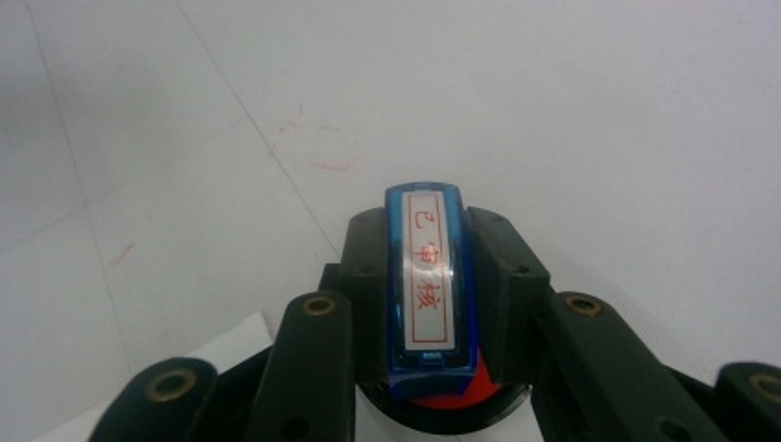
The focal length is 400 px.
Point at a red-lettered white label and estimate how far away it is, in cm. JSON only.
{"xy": [426, 247], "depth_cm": 9.0}
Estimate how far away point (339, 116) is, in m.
0.204
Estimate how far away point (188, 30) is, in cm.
25.6
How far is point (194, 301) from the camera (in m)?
0.165
